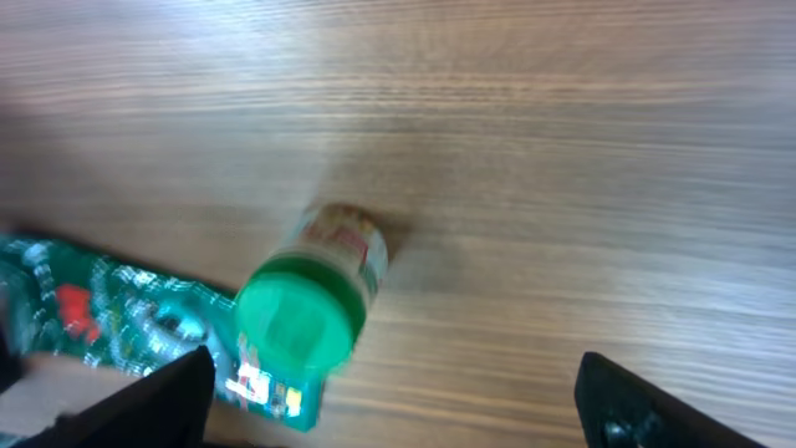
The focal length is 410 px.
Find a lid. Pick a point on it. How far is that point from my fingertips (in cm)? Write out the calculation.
Where the fingertips would meet: pixel (393, 370), depth ≈ 9.5 cm
Lid: pixel (294, 322), depth ≈ 19.9 cm
Forward = object depth − fingertip depth = 19.9 − 9.5 = 10.4 cm
Right of the fingertips ≈ -4.9 cm
Down from the fingertips ≈ 1.5 cm
Total distance = √(forward² + right² + down²) = √(10.4² + (-4.9)² + 1.5²) = 11.6 cm
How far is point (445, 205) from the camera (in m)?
0.25
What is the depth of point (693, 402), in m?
0.28
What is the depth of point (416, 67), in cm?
21.3
